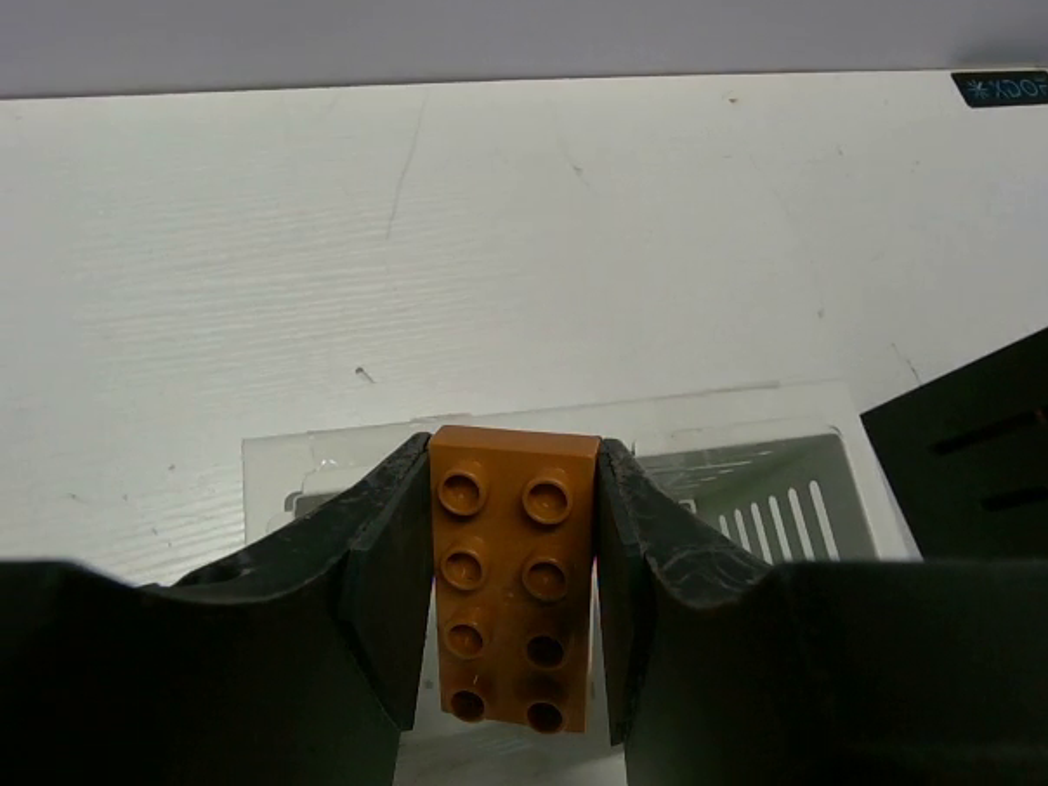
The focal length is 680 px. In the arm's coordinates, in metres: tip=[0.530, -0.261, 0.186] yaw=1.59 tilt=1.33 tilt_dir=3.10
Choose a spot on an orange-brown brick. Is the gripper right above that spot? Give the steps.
Orange-brown brick: at (510, 490)
Where the gripper would land: (517, 452)
Error right in the picture ~ -0.004 m
Error up in the picture ~ -0.013 m
Picture right, in the arm's axes = (cos(yaw), sin(yaw)) = (cos(1.59), sin(1.59)) = (-0.019, 1.000)
Picture up, in the arm's axes = (-sin(yaw), cos(yaw)) = (-1.000, -0.019)
Move = error right * picture right + error up * picture up = -0.004 * (-0.019, 1.000) + (-0.013) * (-1.000, -0.019) = (0.013, -0.004) m
Goal = tip + move = (0.530, -0.261) + (0.013, -0.004) = (0.543, -0.265) m
Length of the move = sqrt(0.013**2 + (-0.004)**2) = 0.014 m
Lined up (within 0.02 m)? 0.014 < 0.02, so yes
